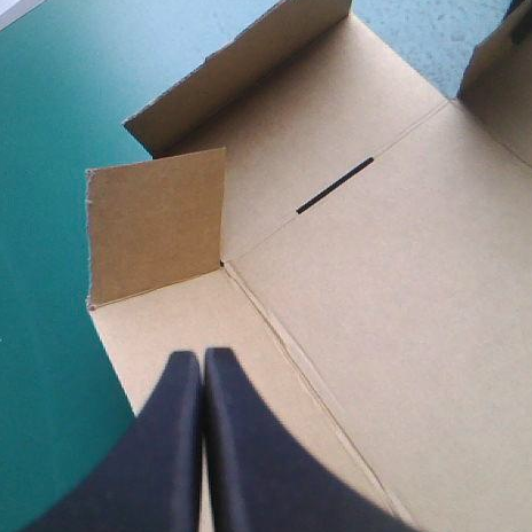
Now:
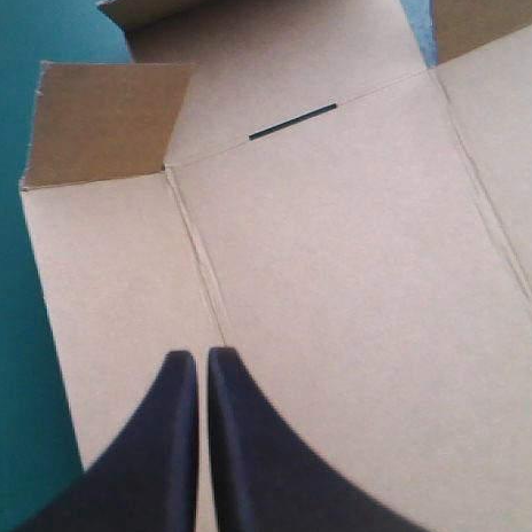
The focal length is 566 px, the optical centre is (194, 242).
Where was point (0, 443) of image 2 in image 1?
[51, 485]
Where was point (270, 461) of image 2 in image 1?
on the gripper
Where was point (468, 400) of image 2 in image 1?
[527, 365]
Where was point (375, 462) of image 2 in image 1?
[438, 448]
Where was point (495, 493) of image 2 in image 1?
out of view
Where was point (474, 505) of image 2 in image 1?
out of view
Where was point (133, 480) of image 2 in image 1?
on the gripper
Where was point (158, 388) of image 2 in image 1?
on the gripper
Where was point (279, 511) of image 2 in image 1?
on the gripper
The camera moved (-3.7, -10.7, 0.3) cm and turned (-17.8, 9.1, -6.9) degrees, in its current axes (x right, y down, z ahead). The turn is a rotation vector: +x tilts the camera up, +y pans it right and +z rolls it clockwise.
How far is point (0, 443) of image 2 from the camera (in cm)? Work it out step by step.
In image 1: (51, 485)
Lens distortion: small
Without the rotation = (51, 485) rotated by (17.8, -9.1, 6.9) degrees = (-53, 280)
Parallax in y = 280 − 443 = -163 px
Pixels from centre = 280 − 242 = 38 px
Depth = (focal length × move down − pixels from centre × move ahead) ÷ parallax = (566 × (-10.7) − 38 × 0.3) ÷ (-163) = (-6056.2 − 11.4) ÷ (-163) = -6067.6 ÷ (-163) = 37.2 cm
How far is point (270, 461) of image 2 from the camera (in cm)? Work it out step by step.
In image 1: it moves with the camera, so can't triangulate
Depth ≈ 7.6 cm
